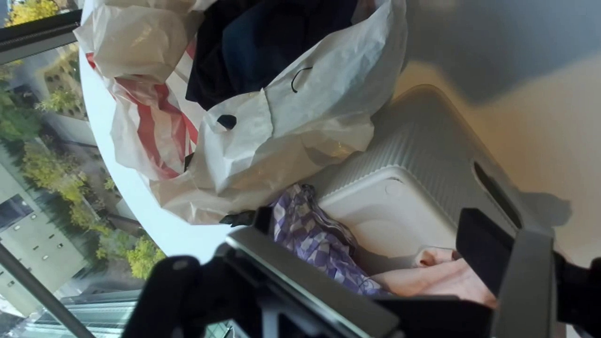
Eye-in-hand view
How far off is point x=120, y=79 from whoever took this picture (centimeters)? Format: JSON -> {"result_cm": 33.0}
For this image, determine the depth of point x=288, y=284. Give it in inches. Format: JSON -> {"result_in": 3.5}
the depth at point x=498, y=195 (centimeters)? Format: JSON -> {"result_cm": 37.2}
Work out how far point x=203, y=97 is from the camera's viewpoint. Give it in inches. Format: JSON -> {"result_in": 15.1}
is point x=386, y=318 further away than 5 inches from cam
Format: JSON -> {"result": false}
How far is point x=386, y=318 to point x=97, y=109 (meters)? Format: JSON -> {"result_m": 0.757}
